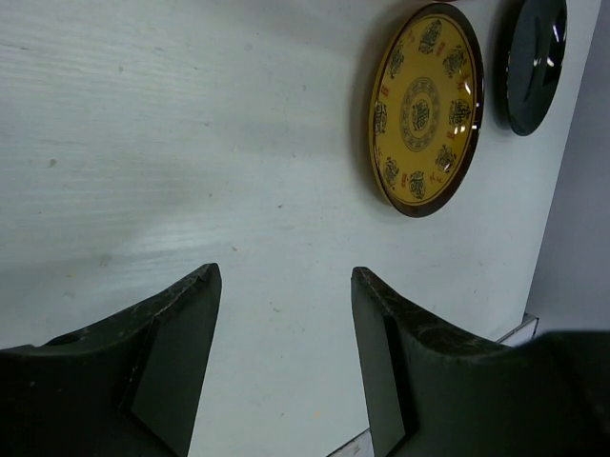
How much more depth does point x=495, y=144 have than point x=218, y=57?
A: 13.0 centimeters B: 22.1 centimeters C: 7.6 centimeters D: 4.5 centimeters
B
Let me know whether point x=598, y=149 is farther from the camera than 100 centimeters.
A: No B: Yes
A
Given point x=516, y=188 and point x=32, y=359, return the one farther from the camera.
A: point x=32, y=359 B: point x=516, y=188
B
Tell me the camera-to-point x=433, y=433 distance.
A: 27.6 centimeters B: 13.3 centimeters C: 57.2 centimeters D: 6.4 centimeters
D
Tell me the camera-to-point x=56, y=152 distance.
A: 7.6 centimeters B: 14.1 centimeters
B
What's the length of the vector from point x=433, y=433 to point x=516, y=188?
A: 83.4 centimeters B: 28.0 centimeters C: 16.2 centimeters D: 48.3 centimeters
D
